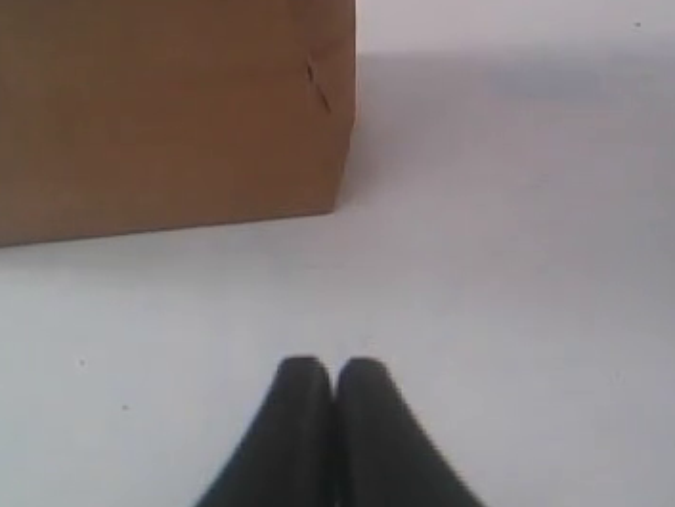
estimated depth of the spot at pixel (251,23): 32.4 cm.
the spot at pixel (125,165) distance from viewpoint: 37.7 cm.
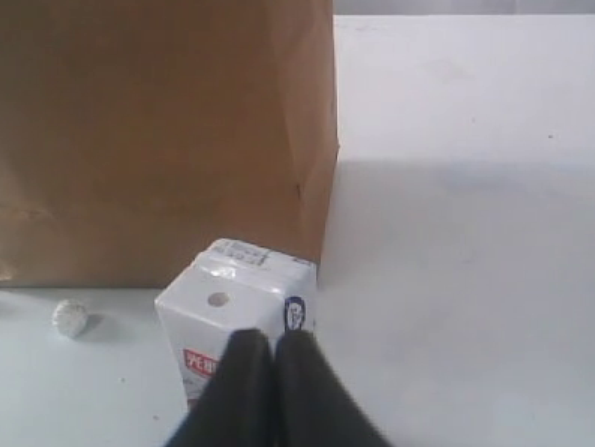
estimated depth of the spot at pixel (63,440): 33.1 cm.
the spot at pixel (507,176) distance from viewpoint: 47.1 cm.
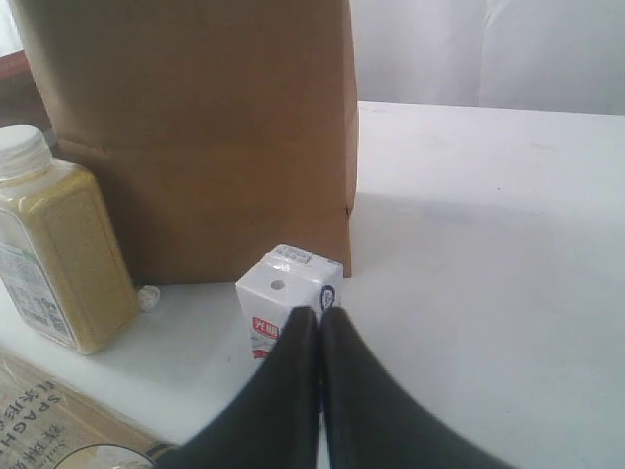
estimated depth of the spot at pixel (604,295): 37.9 cm.
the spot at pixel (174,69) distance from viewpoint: 29.8 cm.
